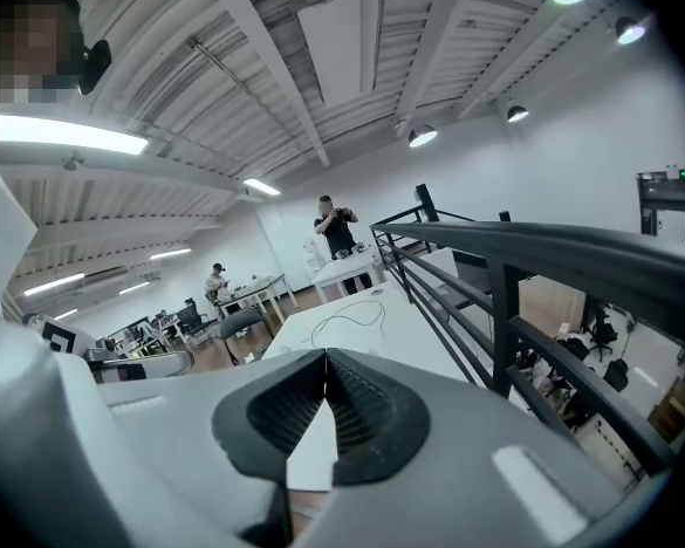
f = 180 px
depth reading for the spot at pixel x=356, y=257 ... 1.84 meters
the spot at pixel x=253, y=161 camera distance ... 2.47 meters
foreground pick, the spot at pixel x=305, y=227 vs the spot at pixel x=477, y=267 ... the spot at pixel x=477, y=267
farther from lens, the spot at pixel x=242, y=191 or the spot at pixel x=306, y=247 ... the spot at pixel x=306, y=247
the spot at pixel x=327, y=152 depth (from camera) ... 3.30 meters
